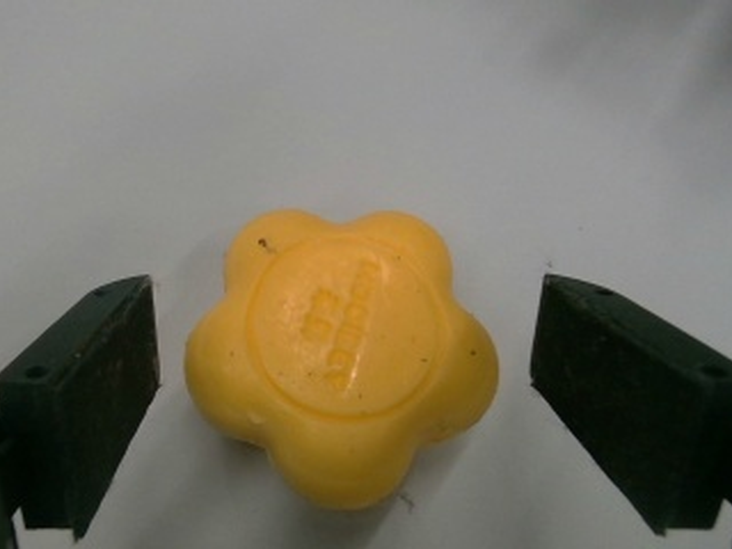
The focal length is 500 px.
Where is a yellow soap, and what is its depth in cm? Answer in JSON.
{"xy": [341, 360], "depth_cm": 9.4}
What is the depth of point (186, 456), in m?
0.120
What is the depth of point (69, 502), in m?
0.066
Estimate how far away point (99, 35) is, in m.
0.176
